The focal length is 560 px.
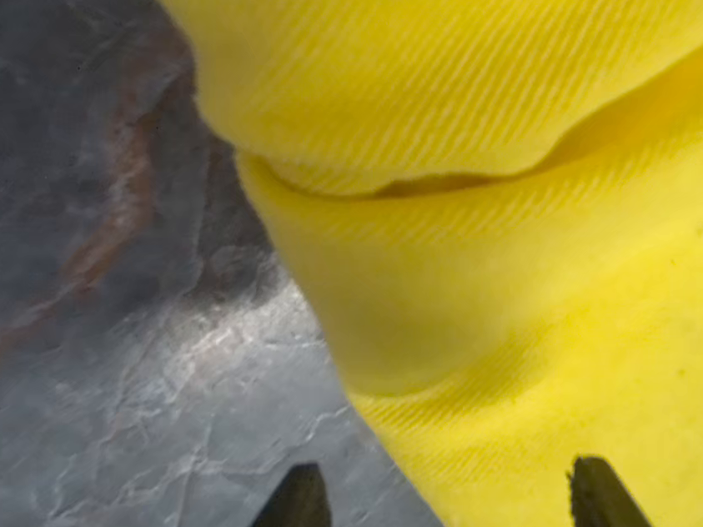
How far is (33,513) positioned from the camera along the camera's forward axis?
0.137 meters

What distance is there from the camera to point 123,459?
0.450ft

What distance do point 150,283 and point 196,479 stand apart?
0.048 meters

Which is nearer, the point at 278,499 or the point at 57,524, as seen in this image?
the point at 278,499

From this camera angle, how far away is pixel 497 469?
0.383 feet

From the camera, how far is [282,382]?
0.139m

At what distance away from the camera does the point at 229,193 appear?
0.117 meters

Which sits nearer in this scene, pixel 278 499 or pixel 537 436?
pixel 278 499

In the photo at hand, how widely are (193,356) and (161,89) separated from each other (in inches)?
2.12

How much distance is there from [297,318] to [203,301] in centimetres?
2.0

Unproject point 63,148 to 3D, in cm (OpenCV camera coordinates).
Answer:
(-5.0, -2.0, 10.7)

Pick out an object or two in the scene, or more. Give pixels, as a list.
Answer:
- cloth [668,32]

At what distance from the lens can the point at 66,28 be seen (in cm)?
9.8

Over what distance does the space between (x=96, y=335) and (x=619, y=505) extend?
0.100 m

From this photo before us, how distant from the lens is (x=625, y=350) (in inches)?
4.60

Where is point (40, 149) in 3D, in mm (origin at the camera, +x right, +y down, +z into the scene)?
(-53, -19, 106)

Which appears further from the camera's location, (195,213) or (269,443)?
(269,443)

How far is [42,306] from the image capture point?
11.8 cm
